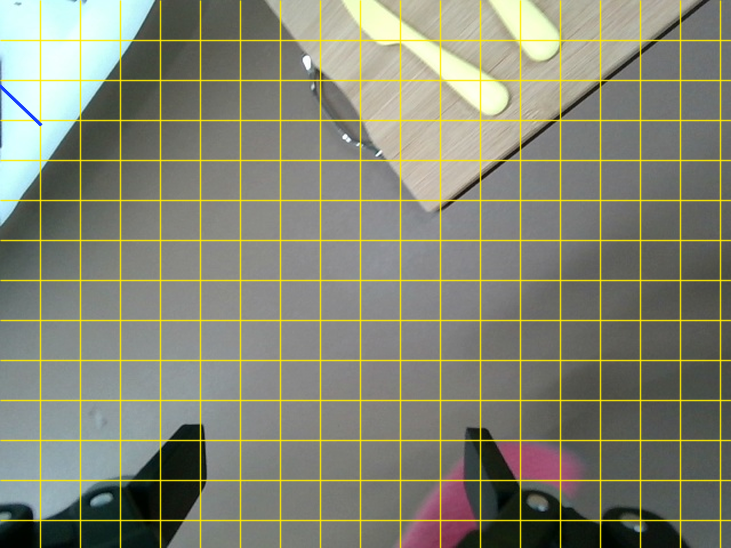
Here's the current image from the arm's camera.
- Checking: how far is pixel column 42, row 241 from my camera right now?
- Approx. 21.7 inches.
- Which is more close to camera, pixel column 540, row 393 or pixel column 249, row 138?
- Pixel column 540, row 393.
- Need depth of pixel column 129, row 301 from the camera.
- Approx. 20.1 inches.
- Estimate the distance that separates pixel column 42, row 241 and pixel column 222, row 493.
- Approx. 15.1 inches.
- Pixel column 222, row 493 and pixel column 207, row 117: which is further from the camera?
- Pixel column 222, row 493.
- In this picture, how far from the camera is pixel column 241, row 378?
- Approx. 18.3 inches.
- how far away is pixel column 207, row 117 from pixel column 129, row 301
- Approx. 9.3 inches.
